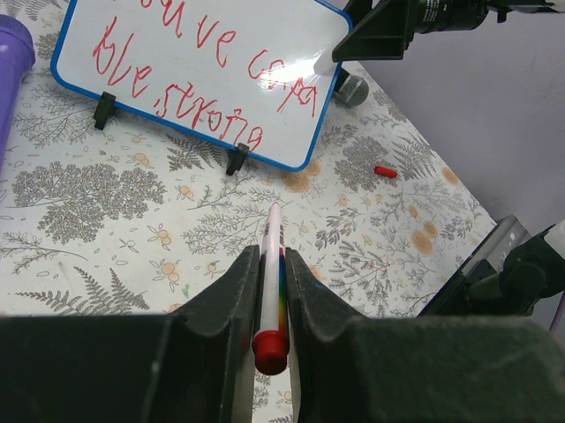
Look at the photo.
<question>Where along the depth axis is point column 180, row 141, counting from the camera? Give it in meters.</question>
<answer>0.411 meters</answer>
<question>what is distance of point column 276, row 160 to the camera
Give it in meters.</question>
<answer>0.425 meters</answer>
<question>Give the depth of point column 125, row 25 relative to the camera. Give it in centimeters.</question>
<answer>36.1 centimeters</answer>
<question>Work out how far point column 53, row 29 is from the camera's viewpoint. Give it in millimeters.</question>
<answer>411 millimeters</answer>
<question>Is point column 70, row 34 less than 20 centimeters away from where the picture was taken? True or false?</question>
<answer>False</answer>
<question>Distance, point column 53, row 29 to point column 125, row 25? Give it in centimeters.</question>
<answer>12.2 centimeters</answer>
